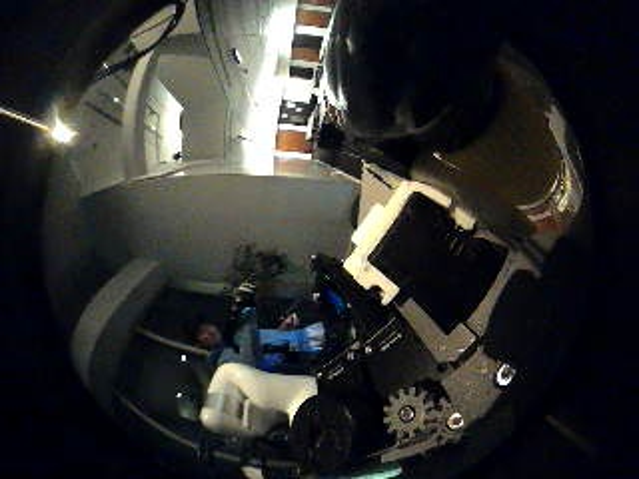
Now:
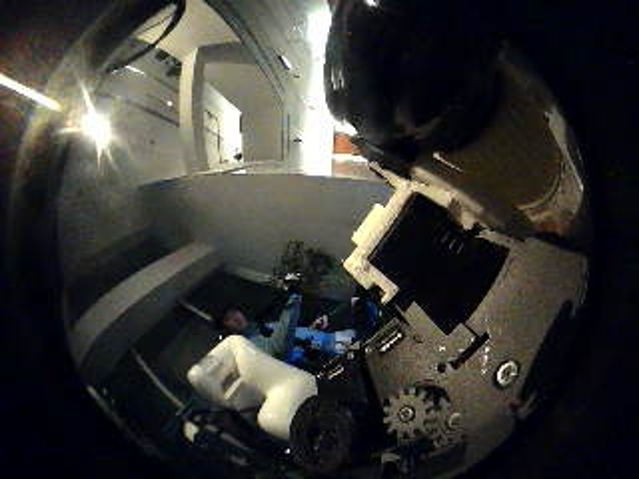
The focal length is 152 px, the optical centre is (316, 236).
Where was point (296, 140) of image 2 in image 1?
[239, 138]
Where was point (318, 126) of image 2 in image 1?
[262, 123]
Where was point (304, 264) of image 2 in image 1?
[257, 267]
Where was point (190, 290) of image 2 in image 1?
[144, 313]
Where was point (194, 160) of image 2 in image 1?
[134, 163]
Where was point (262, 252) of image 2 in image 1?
[211, 260]
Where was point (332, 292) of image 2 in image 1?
[285, 291]
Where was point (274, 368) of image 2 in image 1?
[284, 382]
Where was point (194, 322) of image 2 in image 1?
[158, 348]
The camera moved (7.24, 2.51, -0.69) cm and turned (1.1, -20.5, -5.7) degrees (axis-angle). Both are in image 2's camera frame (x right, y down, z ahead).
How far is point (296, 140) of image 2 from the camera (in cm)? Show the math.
In image 1: (239, 138)
Lens distortion: too large to triangulate
Depth by eye ≈ 435.5 cm
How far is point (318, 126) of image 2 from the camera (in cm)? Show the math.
In image 1: (262, 123)
Lens distortion: too large to triangulate
Depth by eye ≈ 446.0 cm
